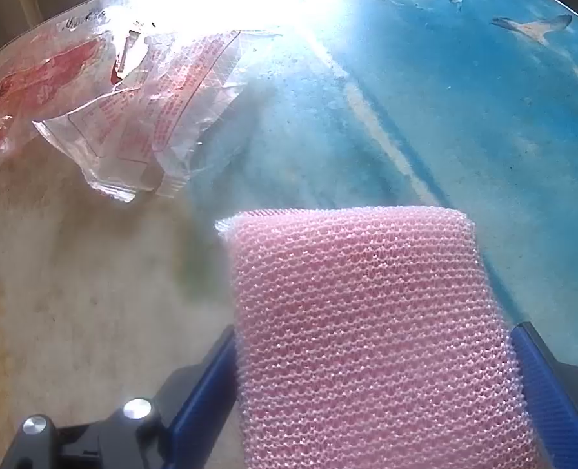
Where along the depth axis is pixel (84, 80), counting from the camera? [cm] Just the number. 18.9
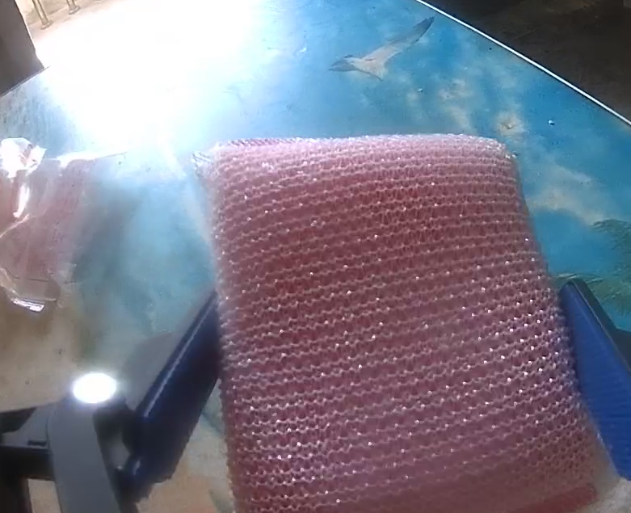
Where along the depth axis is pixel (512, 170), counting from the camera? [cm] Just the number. 11.9
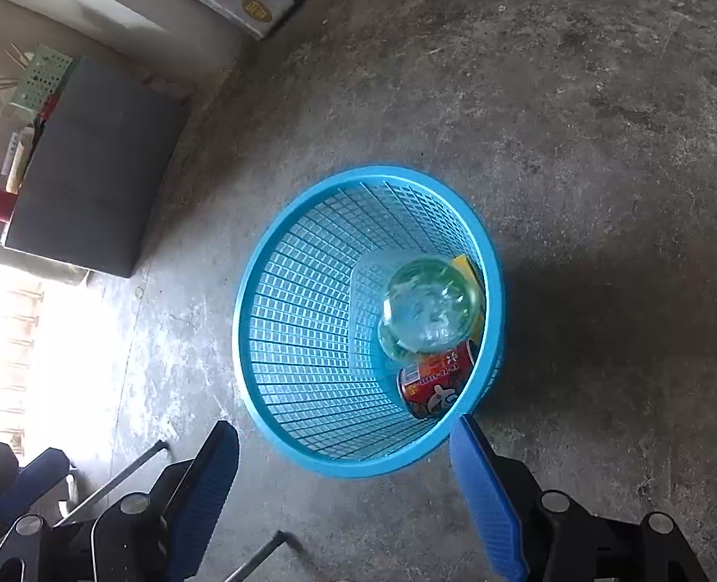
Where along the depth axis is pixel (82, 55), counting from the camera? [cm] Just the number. 76.9
